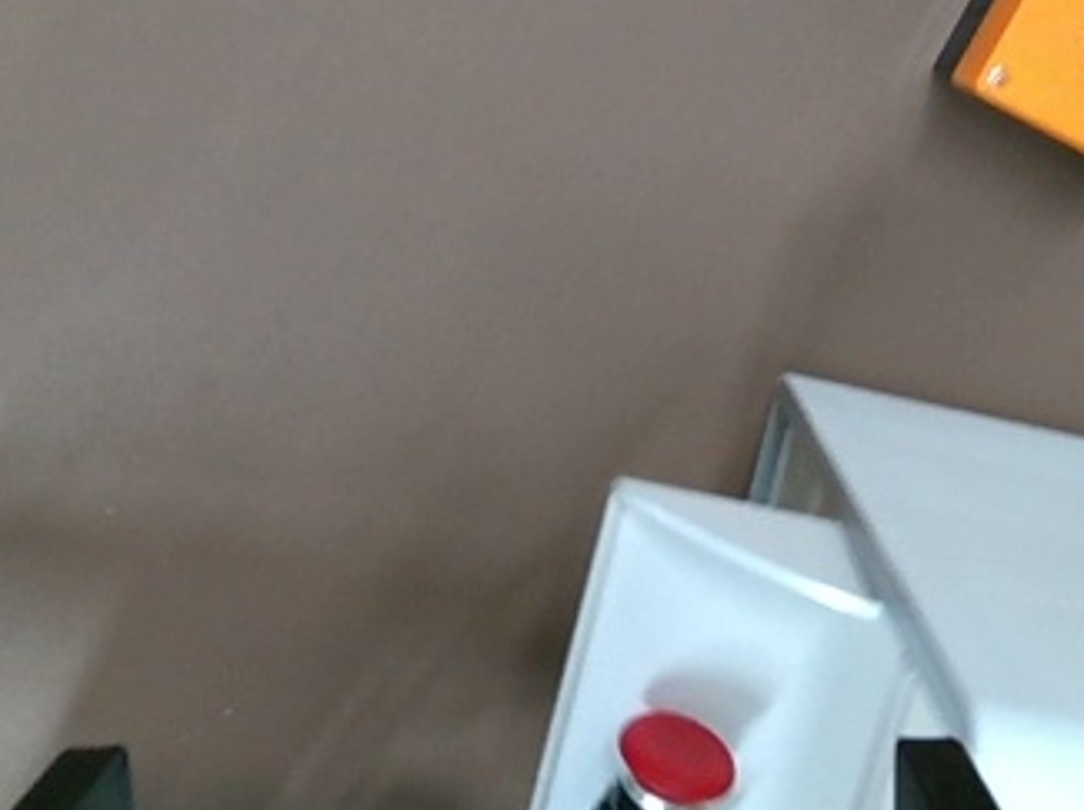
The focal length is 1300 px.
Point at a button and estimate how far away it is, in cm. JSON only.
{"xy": [672, 765], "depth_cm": 39.0}
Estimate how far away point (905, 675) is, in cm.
32.8
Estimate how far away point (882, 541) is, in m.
0.374
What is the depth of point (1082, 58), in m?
0.454
